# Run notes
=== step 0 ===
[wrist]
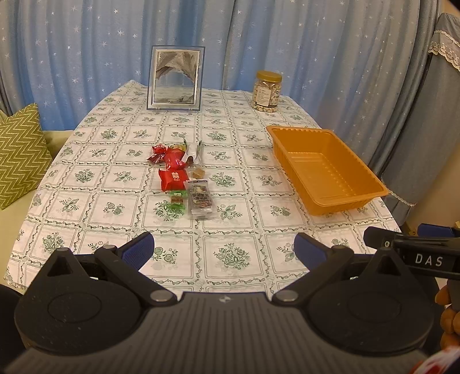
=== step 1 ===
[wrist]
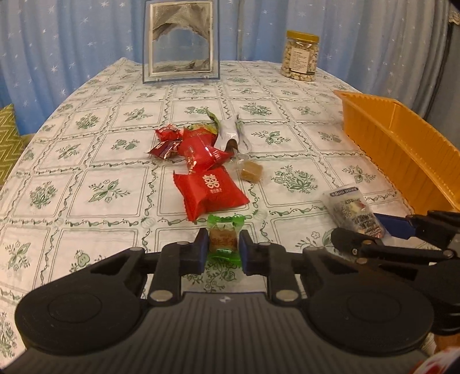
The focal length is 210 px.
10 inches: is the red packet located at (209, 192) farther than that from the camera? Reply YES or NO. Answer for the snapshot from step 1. NO
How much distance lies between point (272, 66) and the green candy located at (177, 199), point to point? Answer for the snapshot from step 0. 33 inches
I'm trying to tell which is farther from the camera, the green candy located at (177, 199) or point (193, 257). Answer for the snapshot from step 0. the green candy located at (177, 199)
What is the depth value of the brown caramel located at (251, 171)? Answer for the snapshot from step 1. 9 inches
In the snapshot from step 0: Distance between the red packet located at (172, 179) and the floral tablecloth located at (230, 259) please 7 inches
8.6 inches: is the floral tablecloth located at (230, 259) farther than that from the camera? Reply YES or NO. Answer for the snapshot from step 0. YES
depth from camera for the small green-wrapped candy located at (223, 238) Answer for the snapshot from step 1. 6 inches
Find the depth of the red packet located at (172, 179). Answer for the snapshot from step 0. 15 inches
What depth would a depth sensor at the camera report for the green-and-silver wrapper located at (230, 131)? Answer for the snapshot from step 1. 10 inches
